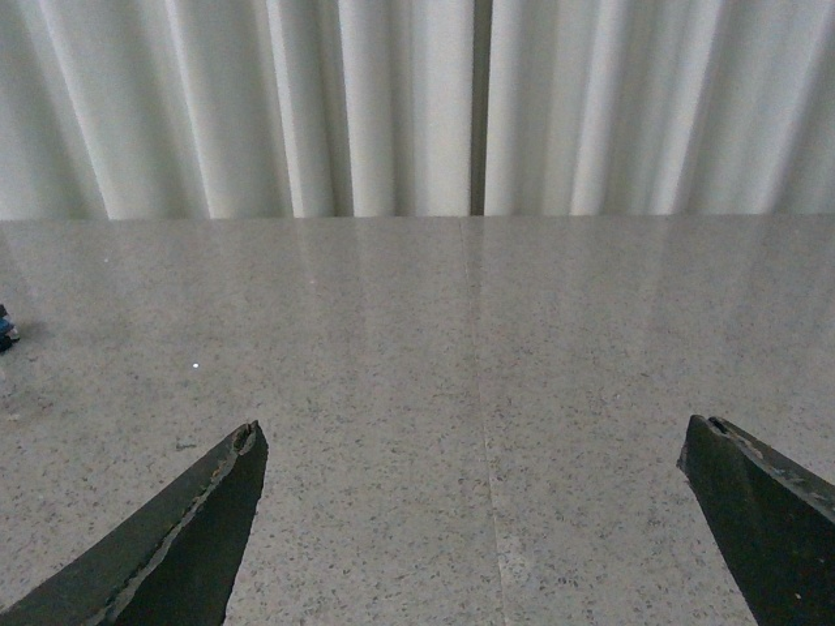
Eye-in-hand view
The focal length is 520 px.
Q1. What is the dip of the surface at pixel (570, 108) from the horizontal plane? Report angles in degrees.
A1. Around 87°

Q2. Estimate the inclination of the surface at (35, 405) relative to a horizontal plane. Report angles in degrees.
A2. Around 0°

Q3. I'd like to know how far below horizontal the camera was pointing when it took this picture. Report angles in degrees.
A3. Around 30°

